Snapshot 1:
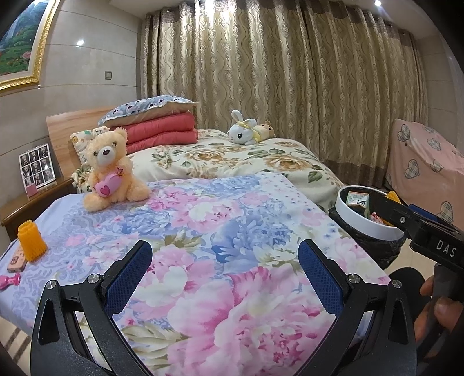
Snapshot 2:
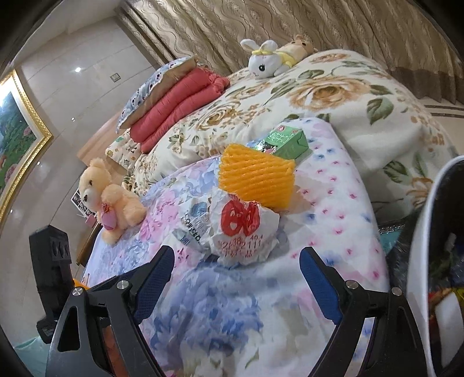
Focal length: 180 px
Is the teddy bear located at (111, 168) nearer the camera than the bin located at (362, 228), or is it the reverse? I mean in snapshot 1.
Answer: The bin.
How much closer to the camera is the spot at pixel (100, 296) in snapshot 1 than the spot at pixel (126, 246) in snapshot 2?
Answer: 31.4 cm.
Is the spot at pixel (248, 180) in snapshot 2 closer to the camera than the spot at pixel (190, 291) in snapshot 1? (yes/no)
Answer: Yes.
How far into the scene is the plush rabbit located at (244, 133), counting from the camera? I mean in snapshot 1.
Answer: 93.8 cm.
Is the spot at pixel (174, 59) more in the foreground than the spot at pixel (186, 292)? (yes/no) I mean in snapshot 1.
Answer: No.
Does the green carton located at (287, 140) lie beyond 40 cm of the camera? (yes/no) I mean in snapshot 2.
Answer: No.
